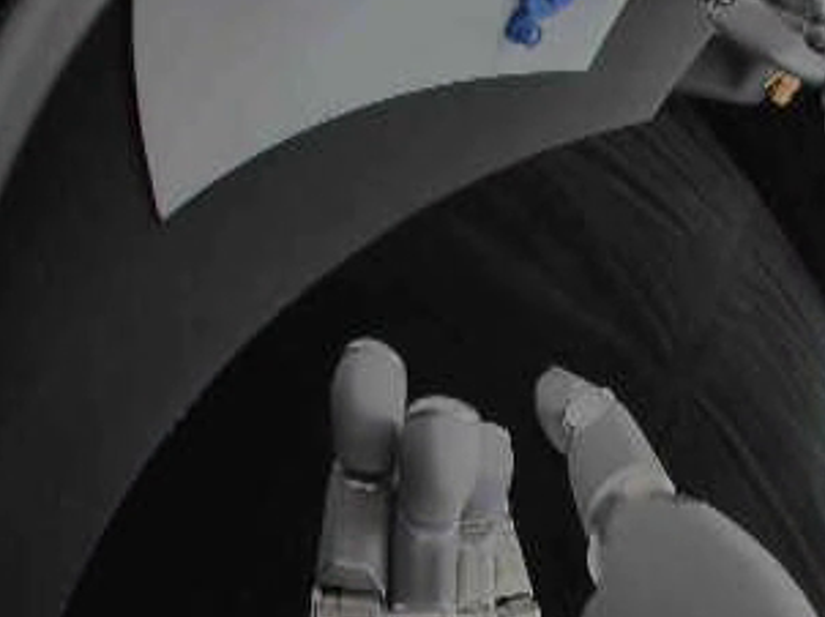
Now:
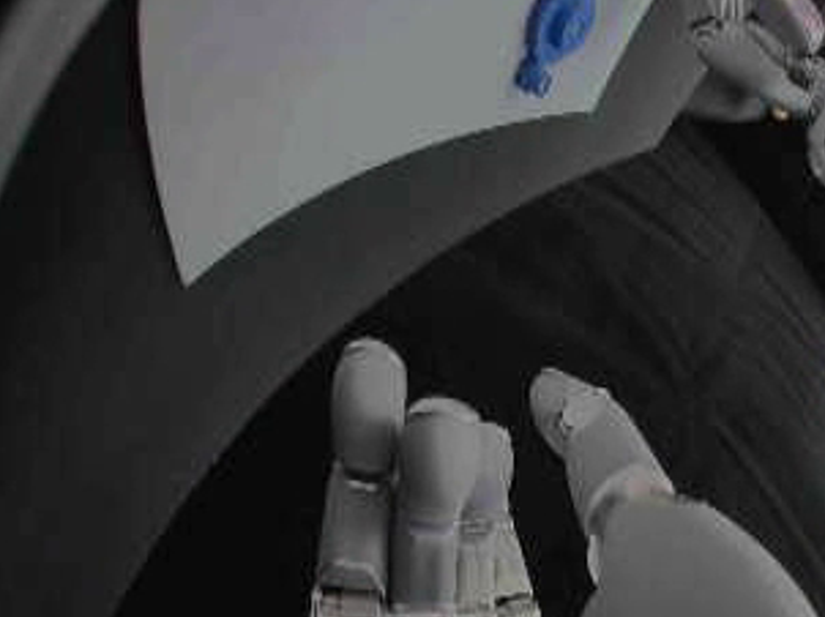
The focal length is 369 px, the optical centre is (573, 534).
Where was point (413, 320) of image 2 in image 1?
[396, 282]
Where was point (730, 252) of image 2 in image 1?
[725, 235]
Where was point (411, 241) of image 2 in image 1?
[394, 192]
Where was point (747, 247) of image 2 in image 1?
[741, 231]
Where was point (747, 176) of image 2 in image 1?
[744, 161]
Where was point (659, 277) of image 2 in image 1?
[652, 254]
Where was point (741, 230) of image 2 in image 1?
[736, 214]
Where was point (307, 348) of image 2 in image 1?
[283, 297]
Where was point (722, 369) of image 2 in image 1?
[712, 351]
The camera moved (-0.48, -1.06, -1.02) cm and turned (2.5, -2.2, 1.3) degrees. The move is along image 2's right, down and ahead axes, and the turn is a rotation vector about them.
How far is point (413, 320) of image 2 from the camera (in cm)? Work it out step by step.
In image 1: (396, 282)
Lens distortion: too large to triangulate
Estimated depth ≈ 72.9 cm
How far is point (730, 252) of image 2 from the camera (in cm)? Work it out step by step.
In image 1: (725, 235)
Lens distortion: too large to triangulate
Estimated depth ≈ 152.3 cm
